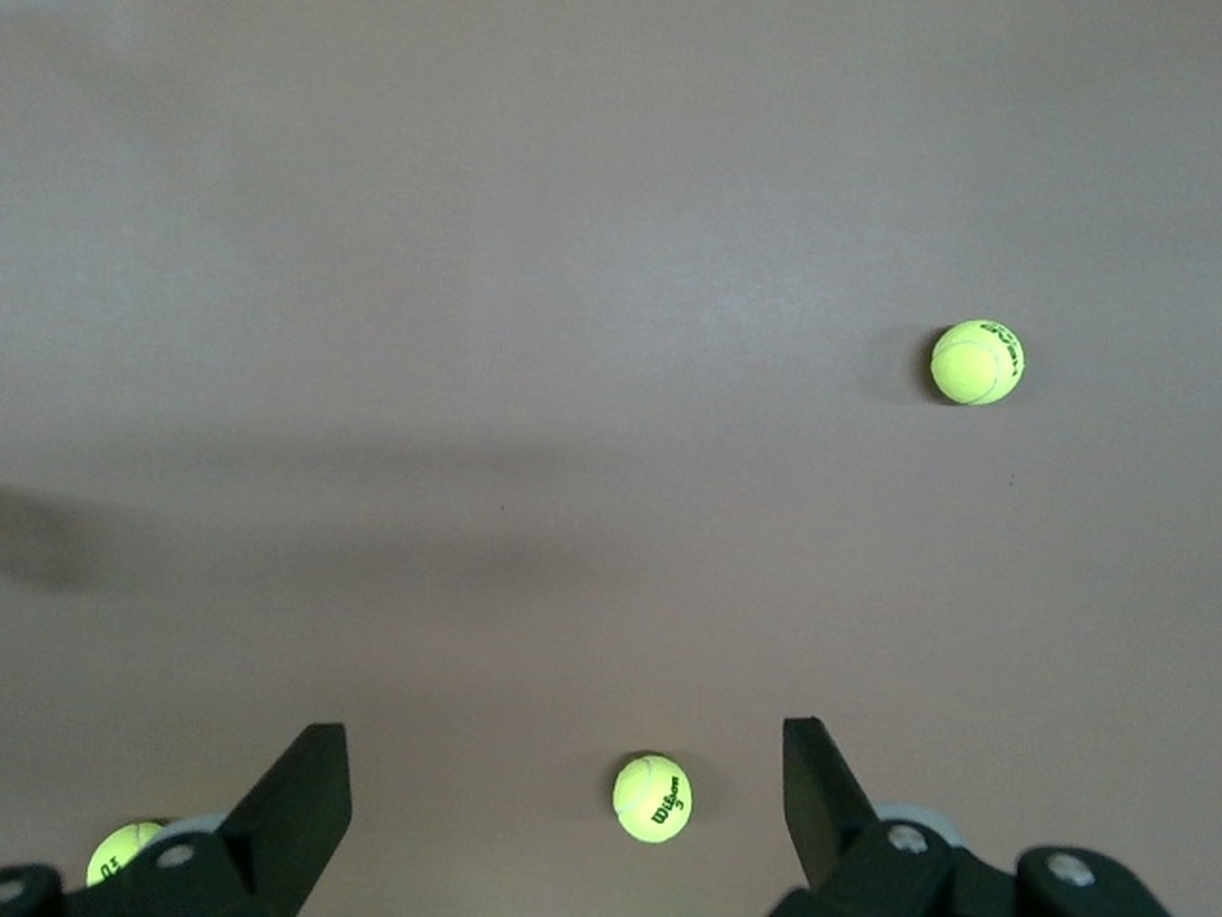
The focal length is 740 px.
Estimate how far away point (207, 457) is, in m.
0.625
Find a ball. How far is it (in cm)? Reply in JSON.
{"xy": [652, 797], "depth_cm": 60.8}
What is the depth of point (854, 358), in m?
0.609
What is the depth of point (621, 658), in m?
0.649
